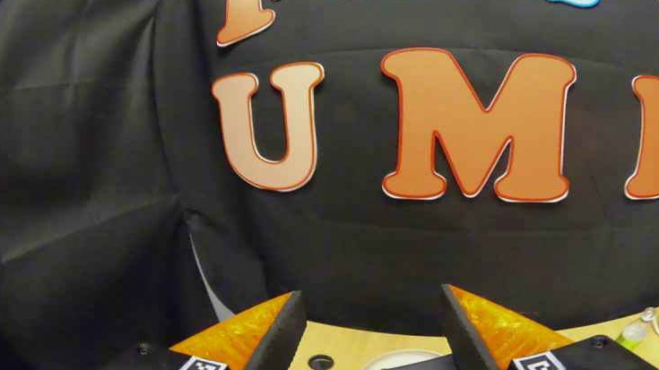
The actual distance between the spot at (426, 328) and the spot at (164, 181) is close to 83.9 centimetres.
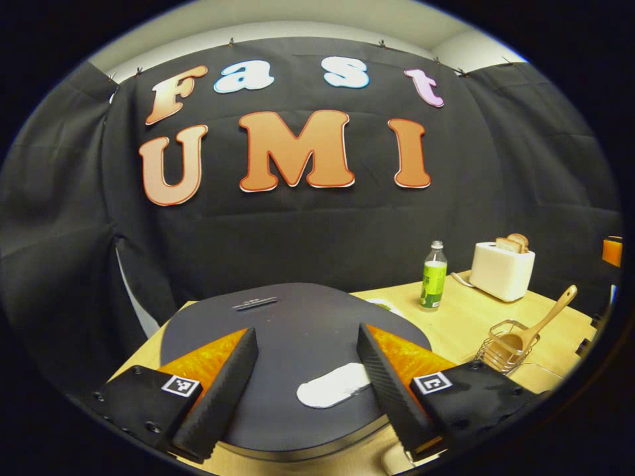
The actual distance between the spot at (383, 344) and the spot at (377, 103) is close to 79.7 centimetres.
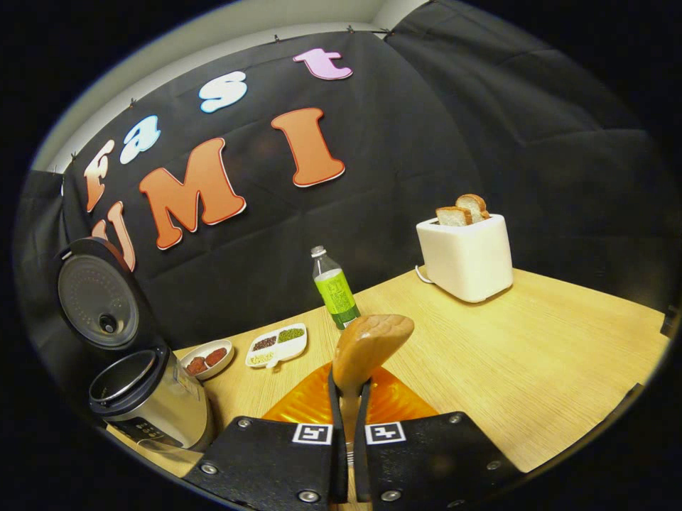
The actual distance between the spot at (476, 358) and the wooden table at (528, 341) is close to 8.5 centimetres.
